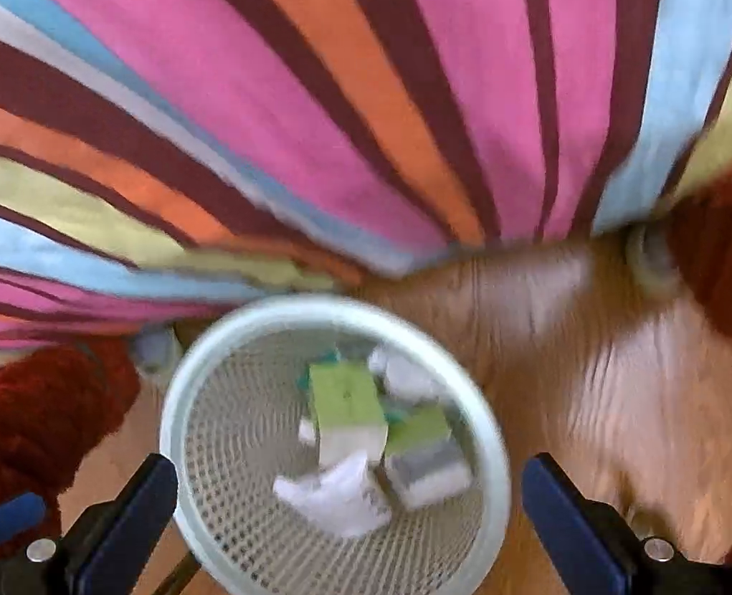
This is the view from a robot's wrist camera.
Q: What's the range from the camera to the surface at x=675, y=79, in centimeters? Round it.
A: 10 centimeters
Q: Please give distance of the surface at x=286, y=206 from the surface at x=574, y=335. Report lengths in centimeters. Round it.
A: 36 centimeters
Q: distance camera the surface at x=241, y=262
Report lengths in centimeters. Round it.
A: 24 centimeters
Q: Which is the closer of the two, the surface at x=286, y=206 or the surface at x=208, y=34?
A: The surface at x=208, y=34
